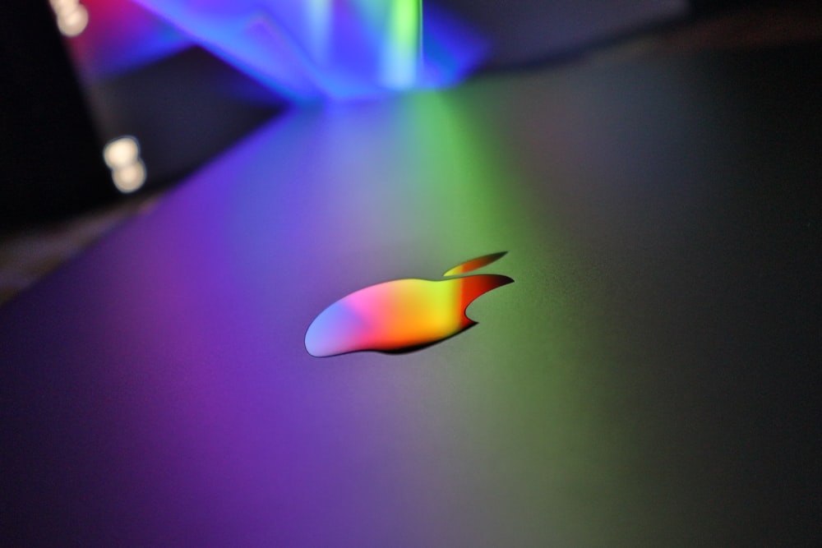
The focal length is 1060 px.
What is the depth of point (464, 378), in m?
0.178
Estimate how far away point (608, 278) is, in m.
0.198
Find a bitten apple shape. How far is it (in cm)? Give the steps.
Position in the image: (402, 312)
Edges: (305, 343), (512, 279)
Span in pixels = √((512 - 305)² + (343 - 279)²) = 217 px
Physical span ≈ 4.1 cm
Distance = focal length · physical span / span in pixels = 1060 · 4.1 / 217 = 20.0 cm
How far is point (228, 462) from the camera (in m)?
0.172
